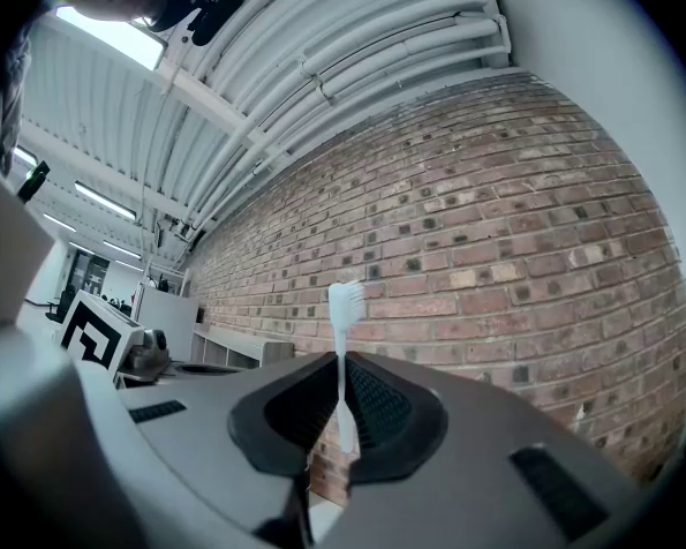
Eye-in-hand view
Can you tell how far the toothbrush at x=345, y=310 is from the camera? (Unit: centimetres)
10.4
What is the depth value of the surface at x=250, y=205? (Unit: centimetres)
136.2
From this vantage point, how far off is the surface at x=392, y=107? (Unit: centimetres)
73.9
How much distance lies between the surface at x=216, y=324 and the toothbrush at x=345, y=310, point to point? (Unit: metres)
1.389
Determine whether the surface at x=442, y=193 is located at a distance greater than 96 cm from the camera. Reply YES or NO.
NO.
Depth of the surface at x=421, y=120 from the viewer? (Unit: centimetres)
59.9
